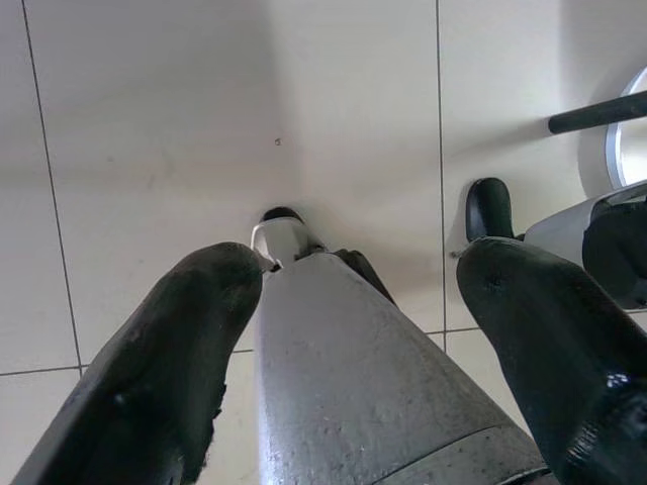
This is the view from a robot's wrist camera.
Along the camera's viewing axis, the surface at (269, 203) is 24 inches out.
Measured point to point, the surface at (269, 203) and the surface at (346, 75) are 9 inches apart.
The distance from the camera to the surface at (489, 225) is 24 inches.
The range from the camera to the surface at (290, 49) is 24 inches.
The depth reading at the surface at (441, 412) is 4 inches.
